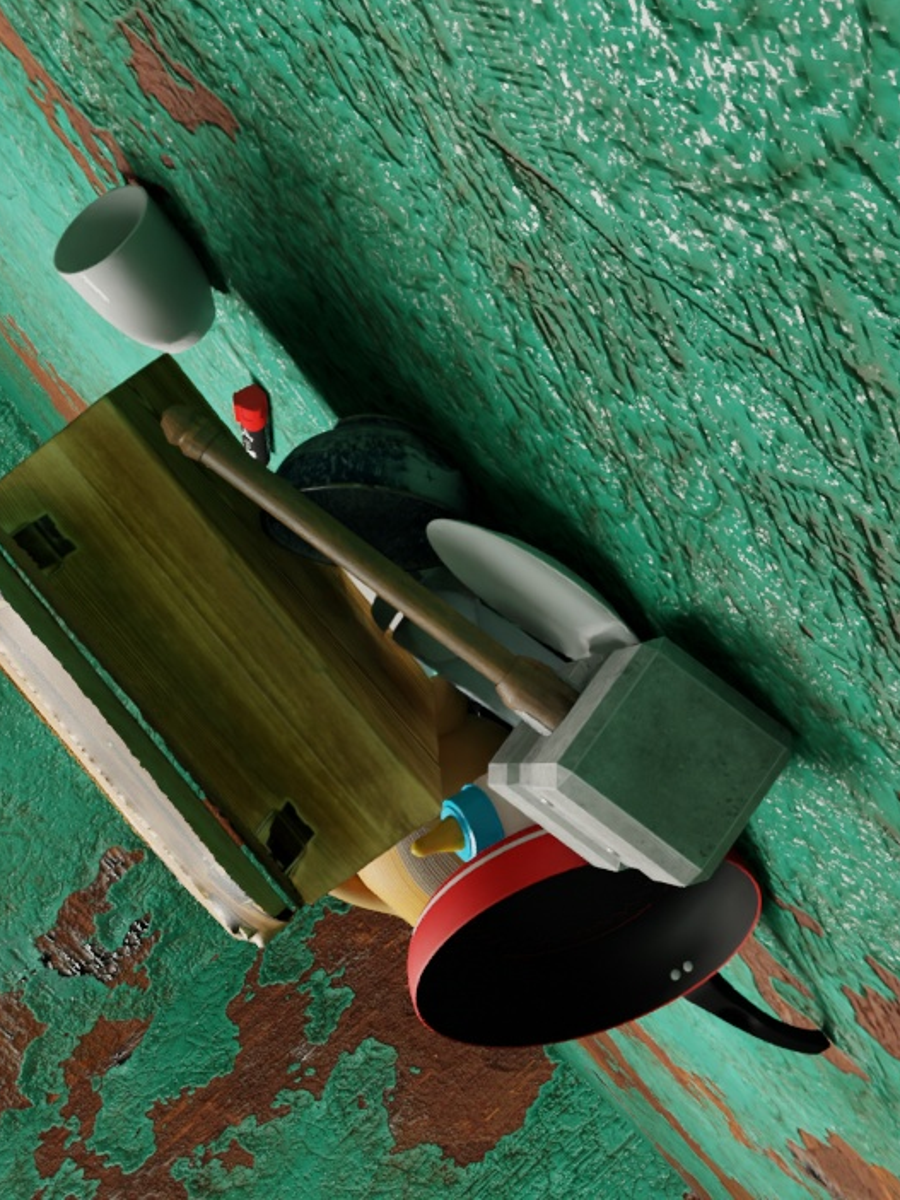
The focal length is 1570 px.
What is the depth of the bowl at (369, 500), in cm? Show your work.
Edges: (262, 519), (465, 517)
Actual size ≈ 10.7 cm
Size in the image = sqrt((465 - 262)^2 + (519 - 517)^2) = 203 px
Distance from the camera = focal length * actual size / size in the image = 1570 * 10.7 / 203 = 82.8 cm
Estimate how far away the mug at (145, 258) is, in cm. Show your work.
Edges: (84, 208), (197, 343)
Actual size ≈ 10.9 cm
Size in the image = sqrt((197 - 84)^2 + (343 - 208)^2) = 176 px
Distance from the camera = focal length * actual size / size in the image = 1570 * 10.9 / 176 = 97.2 cm
